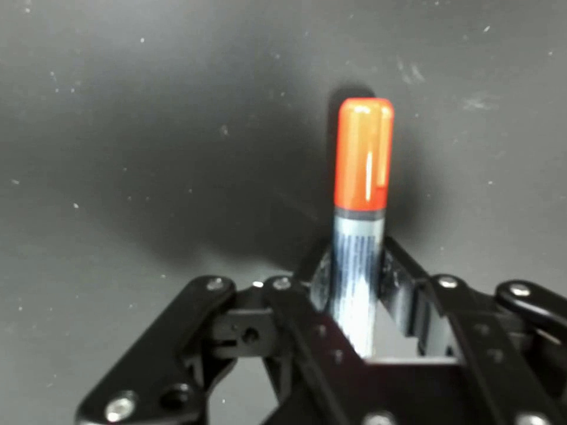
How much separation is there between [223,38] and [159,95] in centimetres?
2.8

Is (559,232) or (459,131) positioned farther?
(559,232)

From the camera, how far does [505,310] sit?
0.116m

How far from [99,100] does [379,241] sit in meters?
0.105

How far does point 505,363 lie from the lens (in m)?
0.086

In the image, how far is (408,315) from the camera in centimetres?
13.0

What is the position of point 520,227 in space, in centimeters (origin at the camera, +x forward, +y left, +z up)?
(17.9, -9.6, -0.6)

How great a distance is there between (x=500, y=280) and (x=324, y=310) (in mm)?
115

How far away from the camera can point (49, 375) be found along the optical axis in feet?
0.539

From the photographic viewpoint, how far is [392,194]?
0.165m

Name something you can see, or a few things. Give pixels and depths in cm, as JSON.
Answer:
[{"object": "sharpie", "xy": [360, 230], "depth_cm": 14.8}]

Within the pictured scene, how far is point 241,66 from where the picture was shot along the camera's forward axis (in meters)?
0.143

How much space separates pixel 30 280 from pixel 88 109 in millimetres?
65

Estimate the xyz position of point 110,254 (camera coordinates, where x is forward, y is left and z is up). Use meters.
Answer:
(0.154, 0.062, -0.015)

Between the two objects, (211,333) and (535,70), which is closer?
(211,333)

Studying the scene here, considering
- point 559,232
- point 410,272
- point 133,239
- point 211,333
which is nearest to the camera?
point 211,333

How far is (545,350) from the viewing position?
0.107 meters

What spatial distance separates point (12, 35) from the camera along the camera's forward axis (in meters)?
0.130
